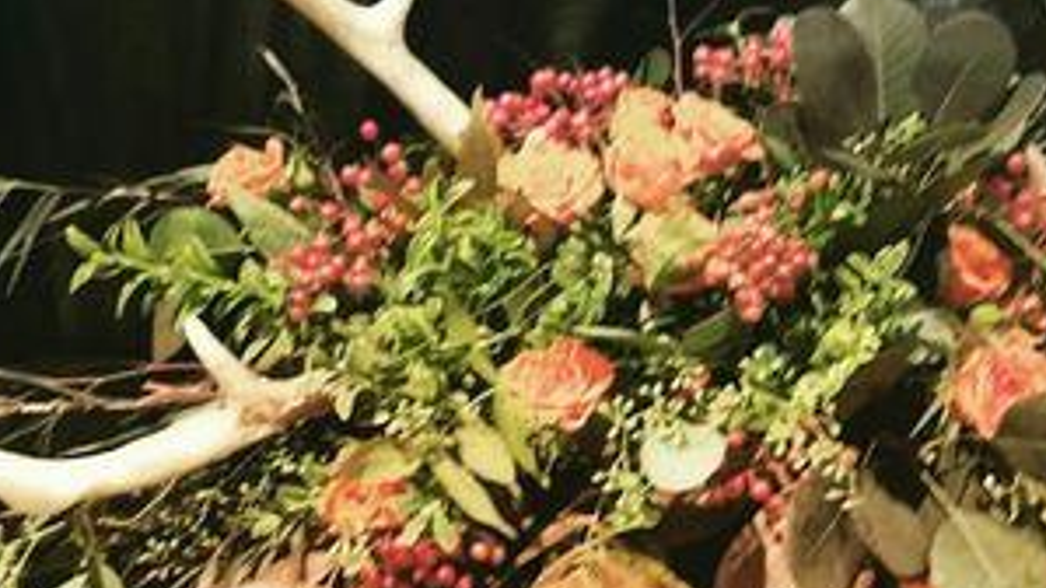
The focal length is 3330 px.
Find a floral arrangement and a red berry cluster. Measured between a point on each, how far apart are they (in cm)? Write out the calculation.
Floral arrangement: pixel (687, 383), depth ≈ 149.3 cm
Red berry cluster: pixel (351, 225), depth ≈ 153.4 cm
Gap in the image plane ≈ 17.0 cm
Depth gap = 153.4 − 149.3 = 4.1 cm
Distance = √(gap in the image plane² + depth gap²) = √(17.0² + 4.1²) = 17.5 cm
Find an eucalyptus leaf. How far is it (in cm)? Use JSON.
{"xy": [995, 582], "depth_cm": 146.1}
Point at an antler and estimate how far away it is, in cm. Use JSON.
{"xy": [92, 470], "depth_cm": 151.3}
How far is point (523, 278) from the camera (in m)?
1.530
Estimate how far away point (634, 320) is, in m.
1.549
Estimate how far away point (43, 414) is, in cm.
171.6
